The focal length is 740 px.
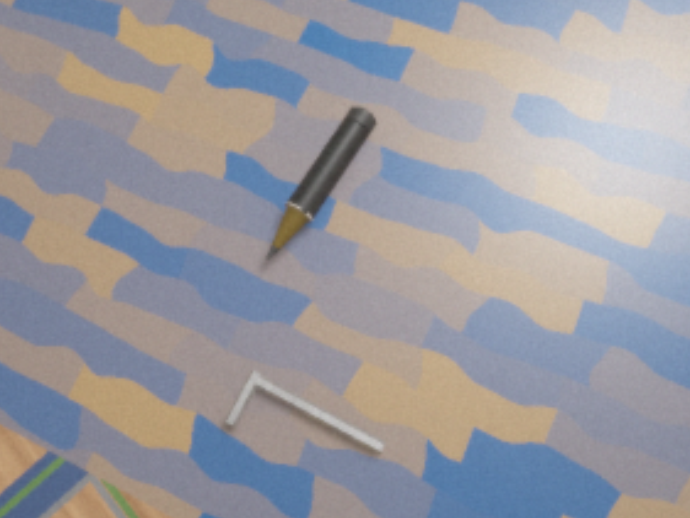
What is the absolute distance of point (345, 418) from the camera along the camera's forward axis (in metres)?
0.332

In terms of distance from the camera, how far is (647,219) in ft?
1.170

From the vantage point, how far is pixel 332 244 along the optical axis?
13.95 inches

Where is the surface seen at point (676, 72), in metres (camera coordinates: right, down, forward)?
(0.162, -0.092, 0.378)

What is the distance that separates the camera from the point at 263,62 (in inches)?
15.05

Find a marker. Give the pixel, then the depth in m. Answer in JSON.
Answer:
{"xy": [322, 175], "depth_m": 0.348}

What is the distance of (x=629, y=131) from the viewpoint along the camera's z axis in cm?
36.9

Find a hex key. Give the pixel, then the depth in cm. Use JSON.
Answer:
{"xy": [303, 408], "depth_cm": 32.8}

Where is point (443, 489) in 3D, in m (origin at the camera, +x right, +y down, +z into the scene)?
(0.041, 0.097, 0.324)

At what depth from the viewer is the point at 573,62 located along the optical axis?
38.0cm

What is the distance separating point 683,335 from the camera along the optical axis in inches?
13.45

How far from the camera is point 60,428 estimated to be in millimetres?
331
